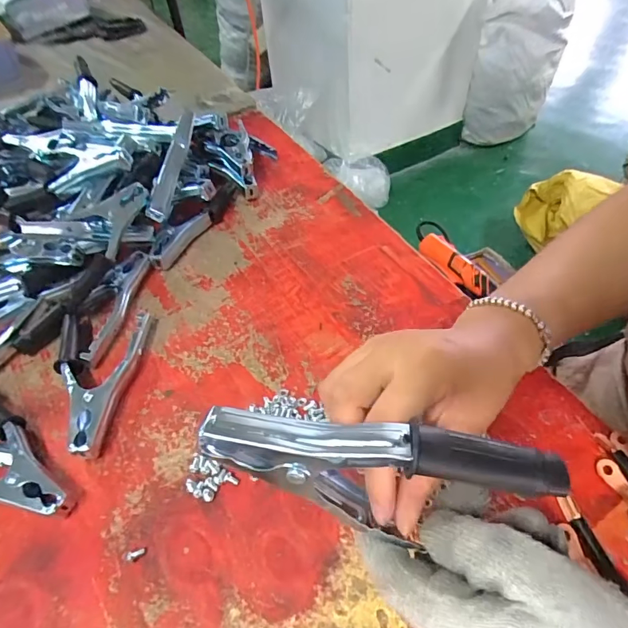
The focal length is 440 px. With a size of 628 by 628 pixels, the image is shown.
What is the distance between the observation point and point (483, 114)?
203.4cm

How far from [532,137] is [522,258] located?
2.477 ft

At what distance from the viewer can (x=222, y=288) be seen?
1.503ft

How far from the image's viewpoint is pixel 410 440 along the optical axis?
0.569ft

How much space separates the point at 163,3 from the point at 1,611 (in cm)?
261.3

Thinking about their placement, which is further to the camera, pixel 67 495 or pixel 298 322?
pixel 298 322

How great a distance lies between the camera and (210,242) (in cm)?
50.6

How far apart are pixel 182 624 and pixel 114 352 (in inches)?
9.21

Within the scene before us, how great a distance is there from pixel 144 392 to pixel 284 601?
0.201 meters

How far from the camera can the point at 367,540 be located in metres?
0.207

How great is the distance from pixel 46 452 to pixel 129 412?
0.220 ft

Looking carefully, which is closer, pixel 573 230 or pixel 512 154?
pixel 573 230

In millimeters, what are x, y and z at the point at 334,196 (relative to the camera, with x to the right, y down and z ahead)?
(26, -149, 556)

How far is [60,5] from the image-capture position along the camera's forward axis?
1.032 m

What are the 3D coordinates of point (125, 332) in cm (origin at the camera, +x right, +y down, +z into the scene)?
(-18.2, 1.8, 42.3)

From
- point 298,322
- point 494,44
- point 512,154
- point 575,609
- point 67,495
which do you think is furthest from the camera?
point 512,154

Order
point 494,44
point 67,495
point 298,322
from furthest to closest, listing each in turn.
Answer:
point 494,44 > point 298,322 > point 67,495

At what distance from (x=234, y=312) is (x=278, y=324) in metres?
0.048

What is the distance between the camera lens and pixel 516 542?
0.183m

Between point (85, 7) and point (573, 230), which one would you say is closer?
point (573, 230)

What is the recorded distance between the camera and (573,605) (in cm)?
16.4

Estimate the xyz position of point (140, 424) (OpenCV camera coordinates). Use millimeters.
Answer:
(-144, 92, 361)

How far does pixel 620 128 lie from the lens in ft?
7.419
